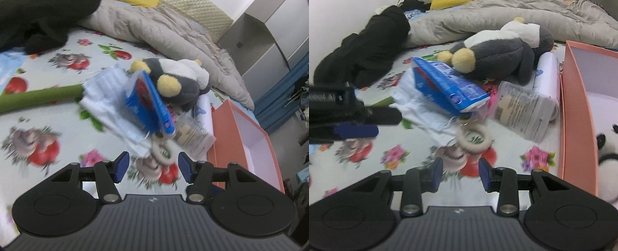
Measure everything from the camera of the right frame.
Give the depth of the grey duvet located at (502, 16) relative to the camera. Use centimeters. Depth: 50.9 centimeters.
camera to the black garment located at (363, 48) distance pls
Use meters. It's roughly 0.479 meters from the lens.
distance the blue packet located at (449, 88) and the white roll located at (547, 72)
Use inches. It's about 8.2 inches.
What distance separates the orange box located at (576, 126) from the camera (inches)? About 6.8 inches.
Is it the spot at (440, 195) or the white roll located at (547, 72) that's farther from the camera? The white roll located at (547, 72) is the farther one.
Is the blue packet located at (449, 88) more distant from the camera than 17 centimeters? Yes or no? yes
